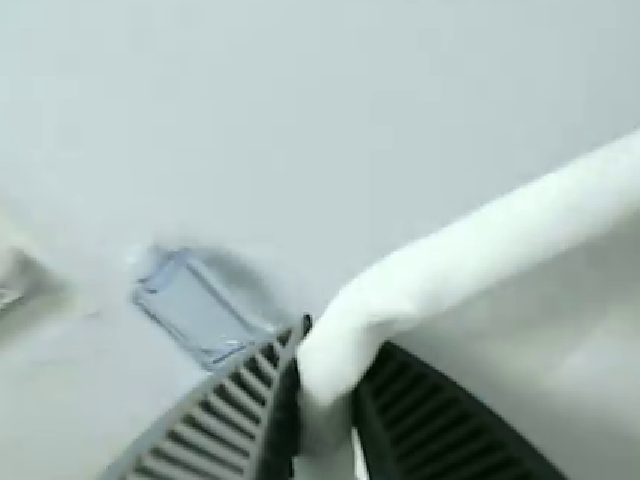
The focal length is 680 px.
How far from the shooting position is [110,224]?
0.580m

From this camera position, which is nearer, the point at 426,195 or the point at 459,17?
the point at 459,17

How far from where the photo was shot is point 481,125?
531 mm

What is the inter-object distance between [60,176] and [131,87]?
9.9cm

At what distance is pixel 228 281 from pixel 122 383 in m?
0.158

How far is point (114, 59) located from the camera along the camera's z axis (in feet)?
1.669

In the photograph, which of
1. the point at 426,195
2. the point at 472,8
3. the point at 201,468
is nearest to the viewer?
the point at 201,468

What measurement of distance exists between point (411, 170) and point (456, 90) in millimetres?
74

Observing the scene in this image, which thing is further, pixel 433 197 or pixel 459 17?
pixel 433 197

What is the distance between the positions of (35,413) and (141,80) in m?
0.363

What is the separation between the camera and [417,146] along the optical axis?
54.1cm

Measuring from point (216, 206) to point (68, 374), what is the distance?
0.234m

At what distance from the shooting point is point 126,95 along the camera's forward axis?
1.716ft

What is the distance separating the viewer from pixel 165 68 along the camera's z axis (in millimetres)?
511

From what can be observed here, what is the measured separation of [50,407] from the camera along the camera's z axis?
682mm

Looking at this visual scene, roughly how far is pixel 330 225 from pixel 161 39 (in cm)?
19.9

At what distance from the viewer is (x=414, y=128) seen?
1.750ft

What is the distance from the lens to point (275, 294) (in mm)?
614

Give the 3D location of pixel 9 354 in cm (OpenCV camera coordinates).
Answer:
(-28.5, 10.5, 65.1)

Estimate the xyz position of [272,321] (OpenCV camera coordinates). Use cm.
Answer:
(-4.4, 7.5, 62.8)

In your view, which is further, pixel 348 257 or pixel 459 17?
pixel 348 257

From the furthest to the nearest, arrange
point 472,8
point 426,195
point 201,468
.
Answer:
point 426,195 > point 472,8 > point 201,468

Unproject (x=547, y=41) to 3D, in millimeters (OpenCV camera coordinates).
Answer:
(171, -150, 497)
